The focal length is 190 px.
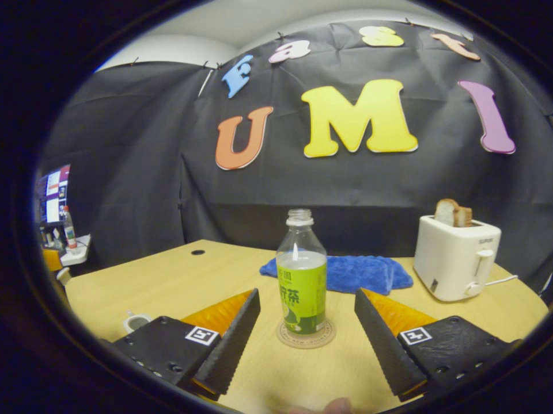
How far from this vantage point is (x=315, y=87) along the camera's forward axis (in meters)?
0.529

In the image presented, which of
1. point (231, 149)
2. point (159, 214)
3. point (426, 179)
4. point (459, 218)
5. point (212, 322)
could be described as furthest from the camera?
point (159, 214)

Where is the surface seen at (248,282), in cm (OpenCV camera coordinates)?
(-7.4, 20.4, 41.2)

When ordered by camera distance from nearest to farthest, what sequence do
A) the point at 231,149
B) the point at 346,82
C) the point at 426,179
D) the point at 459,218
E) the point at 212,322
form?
the point at 212,322 < the point at 459,218 < the point at 426,179 < the point at 346,82 < the point at 231,149

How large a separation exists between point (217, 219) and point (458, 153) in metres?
0.910

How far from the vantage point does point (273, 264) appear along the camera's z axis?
469mm

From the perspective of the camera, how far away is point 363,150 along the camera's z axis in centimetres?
44.6

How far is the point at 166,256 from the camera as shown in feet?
1.979

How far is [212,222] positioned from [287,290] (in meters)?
0.722

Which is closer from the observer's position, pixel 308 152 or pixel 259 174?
pixel 308 152

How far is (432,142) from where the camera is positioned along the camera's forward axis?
1.061ft

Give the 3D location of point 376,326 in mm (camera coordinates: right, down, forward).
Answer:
(55, 81, 75)

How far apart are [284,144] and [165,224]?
79.7 centimetres

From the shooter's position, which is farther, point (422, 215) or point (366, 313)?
point (422, 215)

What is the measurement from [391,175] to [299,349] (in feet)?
1.574

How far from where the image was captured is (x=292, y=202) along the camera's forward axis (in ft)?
1.867

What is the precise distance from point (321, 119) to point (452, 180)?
1.449 feet

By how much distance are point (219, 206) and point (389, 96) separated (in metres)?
0.778

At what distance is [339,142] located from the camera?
1.588 feet

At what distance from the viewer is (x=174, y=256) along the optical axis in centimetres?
59.9

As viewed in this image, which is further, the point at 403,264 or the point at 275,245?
the point at 275,245

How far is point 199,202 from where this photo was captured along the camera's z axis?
0.900 metres

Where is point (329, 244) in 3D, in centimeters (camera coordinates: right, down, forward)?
(15.8, 12.8, 53.1)
